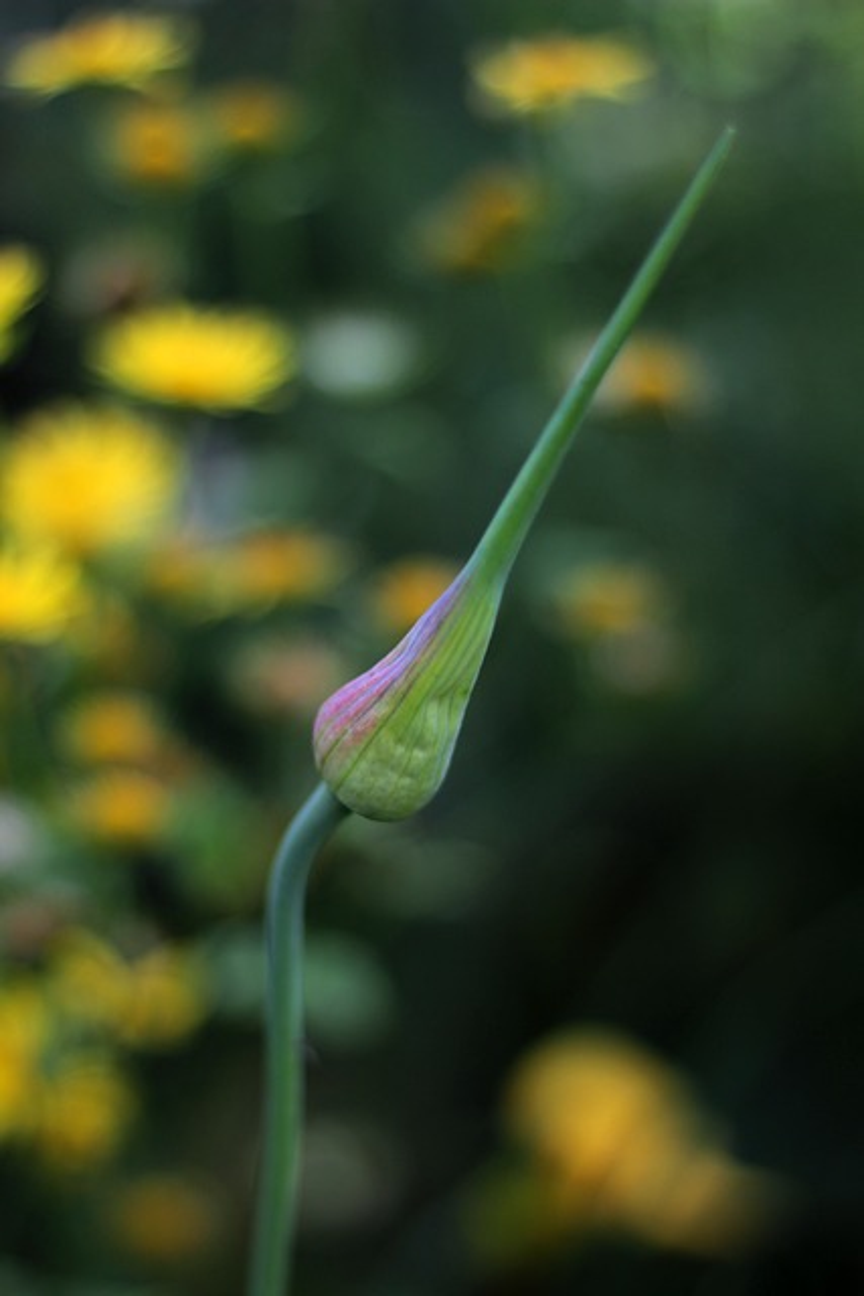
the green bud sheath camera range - 33 centimetres
